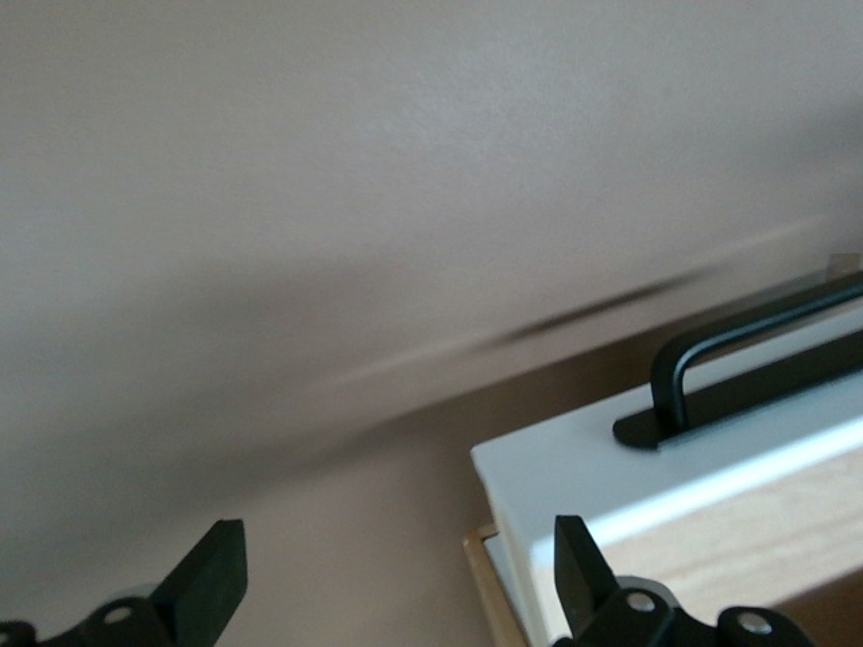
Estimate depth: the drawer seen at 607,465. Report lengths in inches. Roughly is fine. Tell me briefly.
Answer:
That's 8 inches.
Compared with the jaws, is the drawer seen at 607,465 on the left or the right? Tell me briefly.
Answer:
Right.
